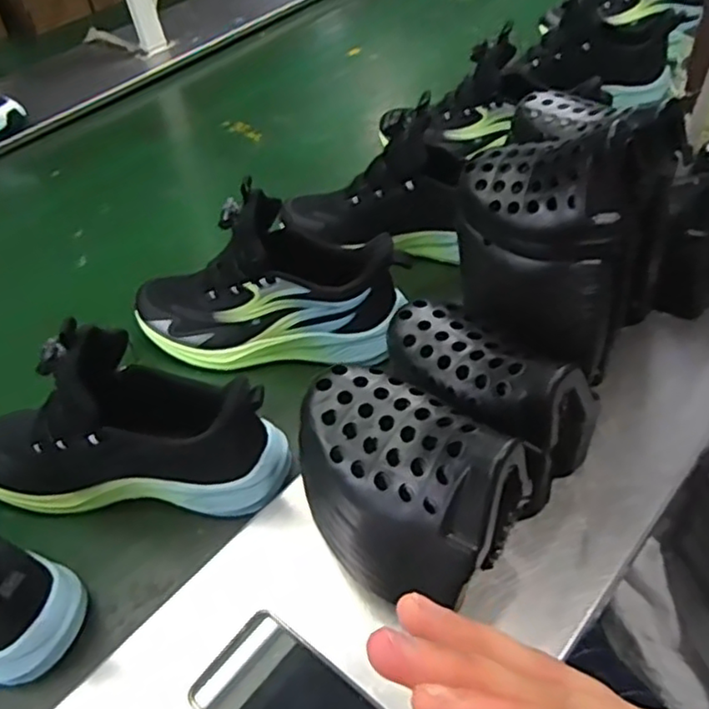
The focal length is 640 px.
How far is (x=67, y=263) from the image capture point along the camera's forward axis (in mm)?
788

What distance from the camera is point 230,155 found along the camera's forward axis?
0.917 meters

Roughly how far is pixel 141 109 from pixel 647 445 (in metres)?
0.968

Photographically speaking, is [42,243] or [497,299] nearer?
[497,299]

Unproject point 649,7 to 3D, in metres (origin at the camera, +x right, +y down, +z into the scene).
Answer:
(0.441, -0.518, 0.953)

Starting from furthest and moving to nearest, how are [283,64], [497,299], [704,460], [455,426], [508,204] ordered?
[283,64], [704,460], [497,299], [508,204], [455,426]

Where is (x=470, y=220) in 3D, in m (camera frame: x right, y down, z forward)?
(0.087, -0.101, 0.482)

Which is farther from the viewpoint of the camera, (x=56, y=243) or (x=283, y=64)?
(x=283, y=64)

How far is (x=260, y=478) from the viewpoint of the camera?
50.7 centimetres

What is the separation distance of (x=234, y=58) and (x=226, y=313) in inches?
29.41

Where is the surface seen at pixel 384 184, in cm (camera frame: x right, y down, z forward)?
(3.1, -17.8, 67.0)

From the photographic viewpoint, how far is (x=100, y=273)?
2.512ft

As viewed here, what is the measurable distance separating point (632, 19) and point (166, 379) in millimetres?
900

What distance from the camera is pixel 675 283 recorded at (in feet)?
1.904

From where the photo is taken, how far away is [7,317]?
2.420 ft

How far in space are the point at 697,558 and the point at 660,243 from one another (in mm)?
551

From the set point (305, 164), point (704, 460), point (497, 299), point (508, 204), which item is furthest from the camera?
point (305, 164)

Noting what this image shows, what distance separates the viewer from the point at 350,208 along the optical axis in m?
0.705

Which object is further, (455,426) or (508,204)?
(508,204)

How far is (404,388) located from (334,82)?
781 mm

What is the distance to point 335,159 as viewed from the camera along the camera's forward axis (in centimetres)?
88.1

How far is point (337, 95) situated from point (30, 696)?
2.905 ft

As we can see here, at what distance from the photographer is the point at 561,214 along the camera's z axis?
0.422 m
